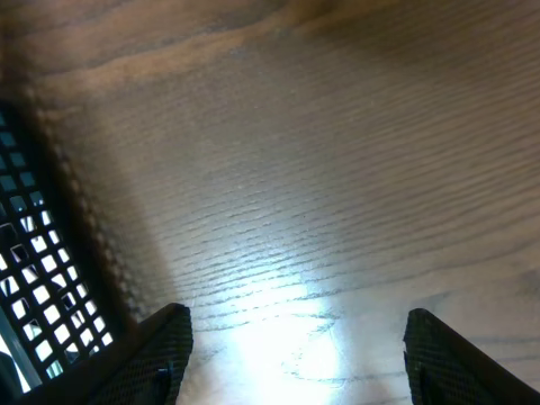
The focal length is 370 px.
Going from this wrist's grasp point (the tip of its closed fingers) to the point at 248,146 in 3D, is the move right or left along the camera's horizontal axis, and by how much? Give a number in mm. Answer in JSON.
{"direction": "left", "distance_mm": 20}

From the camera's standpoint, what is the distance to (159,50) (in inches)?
8.62

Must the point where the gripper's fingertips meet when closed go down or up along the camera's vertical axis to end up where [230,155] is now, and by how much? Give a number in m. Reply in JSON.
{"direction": "up", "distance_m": 0.063}

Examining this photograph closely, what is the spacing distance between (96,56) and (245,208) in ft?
0.42

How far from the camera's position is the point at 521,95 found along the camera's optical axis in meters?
0.20

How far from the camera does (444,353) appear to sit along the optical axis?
0.07 metres

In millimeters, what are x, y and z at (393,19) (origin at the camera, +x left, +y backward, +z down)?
(-69, -199, -103)

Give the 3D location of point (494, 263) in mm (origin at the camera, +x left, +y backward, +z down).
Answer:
(-144, -223, 39)

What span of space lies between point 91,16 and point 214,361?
0.24 m

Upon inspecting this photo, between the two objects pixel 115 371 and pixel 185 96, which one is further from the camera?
pixel 185 96

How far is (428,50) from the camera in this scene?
0.20m

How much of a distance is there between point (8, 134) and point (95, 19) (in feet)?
0.27

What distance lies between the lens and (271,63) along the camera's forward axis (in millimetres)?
213

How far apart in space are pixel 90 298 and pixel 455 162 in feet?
0.79

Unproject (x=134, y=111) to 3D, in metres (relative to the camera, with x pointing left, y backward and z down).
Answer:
(0.083, -0.229, -0.056)

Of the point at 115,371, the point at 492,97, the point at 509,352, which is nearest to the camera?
the point at 115,371

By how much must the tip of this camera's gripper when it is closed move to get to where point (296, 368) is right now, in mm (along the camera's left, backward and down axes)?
(-12, -162, 83)

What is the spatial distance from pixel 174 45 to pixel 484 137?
19.1 cm

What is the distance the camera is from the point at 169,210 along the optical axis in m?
0.24

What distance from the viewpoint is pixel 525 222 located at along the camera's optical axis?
0.704 ft

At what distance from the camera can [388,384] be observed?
0.825 ft

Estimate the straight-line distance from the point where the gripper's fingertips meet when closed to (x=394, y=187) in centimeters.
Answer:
15.0

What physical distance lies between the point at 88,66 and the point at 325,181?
0.16 meters

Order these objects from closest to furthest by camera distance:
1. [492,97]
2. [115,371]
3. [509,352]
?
[115,371], [492,97], [509,352]

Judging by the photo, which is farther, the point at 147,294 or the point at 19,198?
the point at 147,294

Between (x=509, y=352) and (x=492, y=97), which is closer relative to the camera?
(x=492, y=97)

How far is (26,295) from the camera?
19.1 centimetres
